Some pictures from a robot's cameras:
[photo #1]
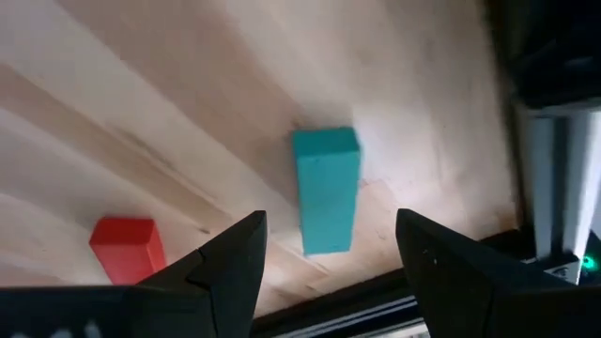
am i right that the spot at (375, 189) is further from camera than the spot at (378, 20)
yep
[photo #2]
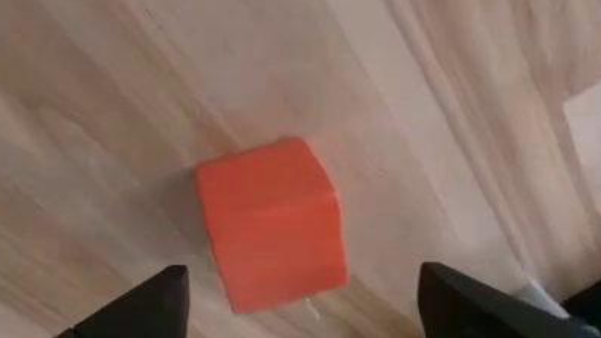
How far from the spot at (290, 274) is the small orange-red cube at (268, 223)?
approx. 1.6 cm
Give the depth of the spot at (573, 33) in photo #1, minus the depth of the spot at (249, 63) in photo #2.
-4.8 cm
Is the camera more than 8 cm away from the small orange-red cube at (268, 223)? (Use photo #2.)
yep
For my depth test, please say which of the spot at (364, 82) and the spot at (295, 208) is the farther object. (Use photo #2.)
the spot at (364, 82)
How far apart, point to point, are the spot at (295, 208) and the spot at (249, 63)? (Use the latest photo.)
approx. 3.7 cm
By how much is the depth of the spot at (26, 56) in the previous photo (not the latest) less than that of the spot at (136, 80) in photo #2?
3.0 cm
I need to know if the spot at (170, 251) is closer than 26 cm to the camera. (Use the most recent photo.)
yep
